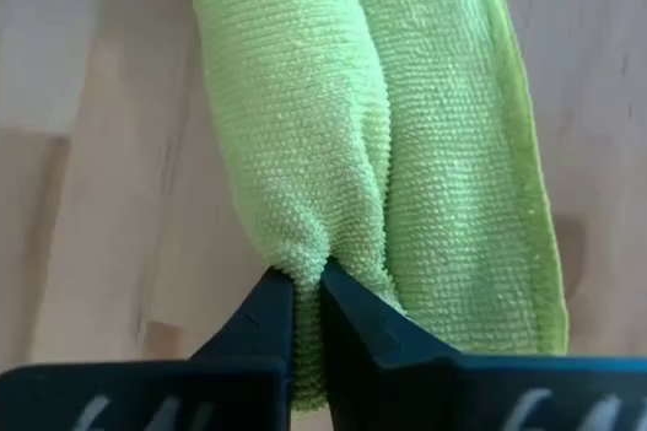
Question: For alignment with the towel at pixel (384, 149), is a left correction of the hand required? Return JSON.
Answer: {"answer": false}

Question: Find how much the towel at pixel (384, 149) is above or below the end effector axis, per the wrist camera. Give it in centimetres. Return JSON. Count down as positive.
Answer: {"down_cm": -3.5}

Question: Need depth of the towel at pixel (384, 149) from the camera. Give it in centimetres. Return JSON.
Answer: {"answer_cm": 10.0}

